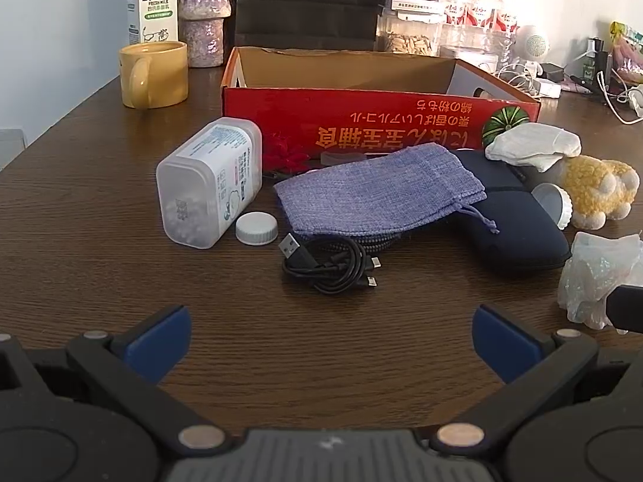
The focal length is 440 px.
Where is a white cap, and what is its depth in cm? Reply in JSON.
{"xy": [254, 227], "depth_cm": 29.6}
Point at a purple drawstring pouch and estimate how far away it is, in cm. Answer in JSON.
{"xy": [412, 187], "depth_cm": 32.3}
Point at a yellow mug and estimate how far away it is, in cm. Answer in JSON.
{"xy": [152, 69], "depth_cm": 50.9}
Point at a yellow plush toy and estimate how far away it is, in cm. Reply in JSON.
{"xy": [600, 187], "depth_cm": 31.2}
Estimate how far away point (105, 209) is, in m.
0.318
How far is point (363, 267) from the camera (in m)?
0.256
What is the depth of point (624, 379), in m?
0.067
